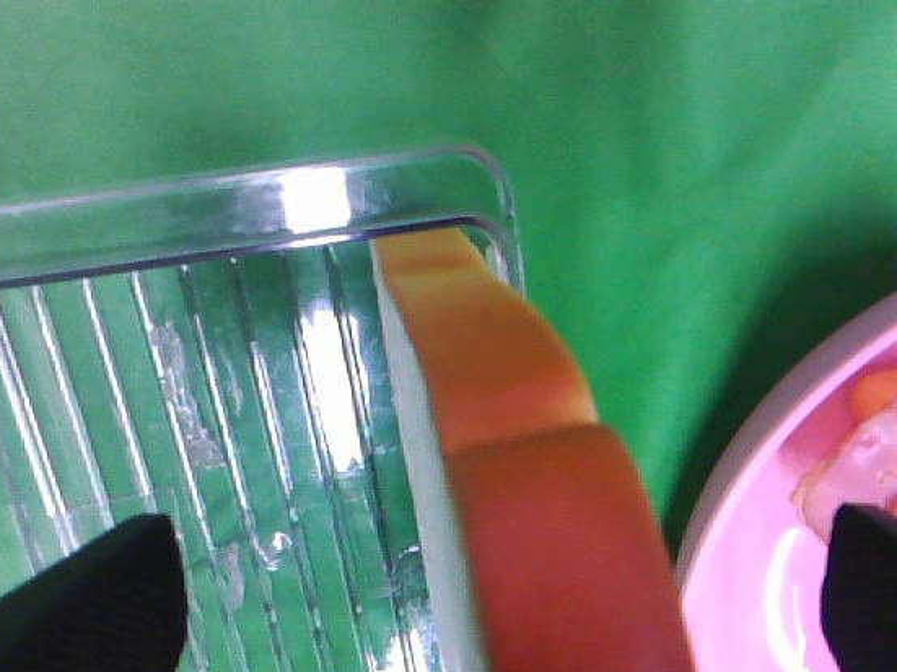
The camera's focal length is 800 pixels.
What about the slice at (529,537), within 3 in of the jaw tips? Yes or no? Yes.
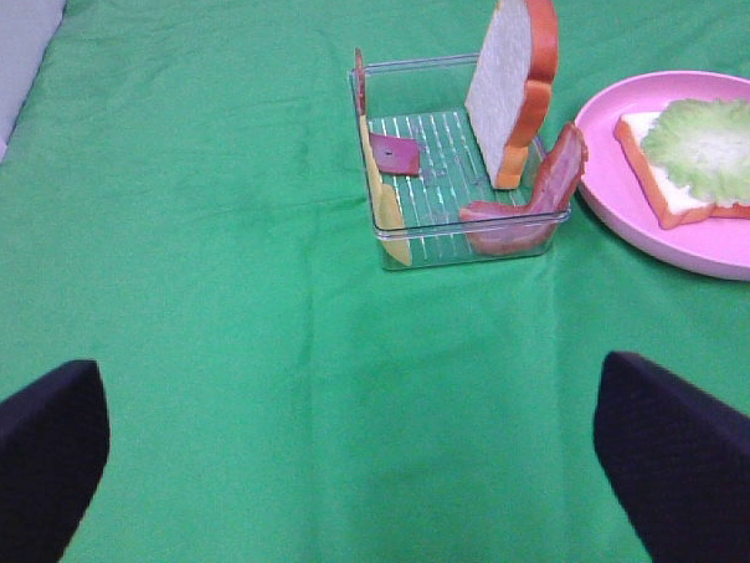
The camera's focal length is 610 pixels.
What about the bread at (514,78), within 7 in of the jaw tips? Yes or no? No.
